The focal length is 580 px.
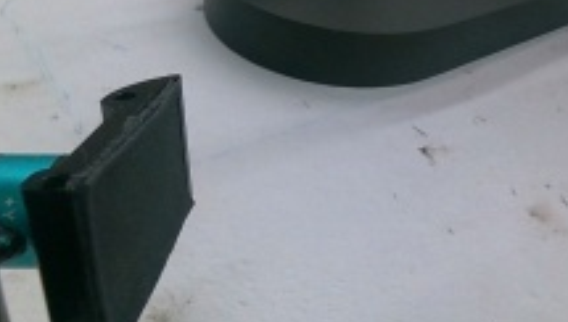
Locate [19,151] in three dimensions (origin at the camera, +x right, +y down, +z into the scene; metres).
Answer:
(-0.098, -0.004, 0.225)

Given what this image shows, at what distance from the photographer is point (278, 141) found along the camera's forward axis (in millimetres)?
240

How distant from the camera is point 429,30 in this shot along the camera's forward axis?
0.264 metres

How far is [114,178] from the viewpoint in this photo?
79 mm

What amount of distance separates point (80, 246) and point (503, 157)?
0.208 m

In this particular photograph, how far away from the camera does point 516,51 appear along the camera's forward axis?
0.315 metres

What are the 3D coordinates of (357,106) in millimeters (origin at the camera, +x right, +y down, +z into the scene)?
(34, -25, 263)

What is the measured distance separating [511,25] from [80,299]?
0.944 ft

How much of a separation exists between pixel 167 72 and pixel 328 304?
141 mm

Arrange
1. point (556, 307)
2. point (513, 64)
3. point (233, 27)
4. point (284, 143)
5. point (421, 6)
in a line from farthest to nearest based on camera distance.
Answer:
point (421, 6) > point (513, 64) > point (233, 27) > point (284, 143) > point (556, 307)

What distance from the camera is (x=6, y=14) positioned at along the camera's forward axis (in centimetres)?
29.9

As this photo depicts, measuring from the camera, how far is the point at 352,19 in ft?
1.063

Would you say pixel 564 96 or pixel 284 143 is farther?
pixel 564 96

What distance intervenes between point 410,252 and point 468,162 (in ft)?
0.194

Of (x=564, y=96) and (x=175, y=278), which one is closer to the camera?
(x=175, y=278)

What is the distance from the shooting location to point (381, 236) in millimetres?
205

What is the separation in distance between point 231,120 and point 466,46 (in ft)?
0.430

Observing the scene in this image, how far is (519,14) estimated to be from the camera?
302mm

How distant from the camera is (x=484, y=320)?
18.1cm

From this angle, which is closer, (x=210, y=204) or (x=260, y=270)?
(x=260, y=270)

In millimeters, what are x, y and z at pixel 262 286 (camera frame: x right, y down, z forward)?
(-6, 39, 187)

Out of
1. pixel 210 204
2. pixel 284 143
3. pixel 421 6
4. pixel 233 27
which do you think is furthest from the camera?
pixel 421 6
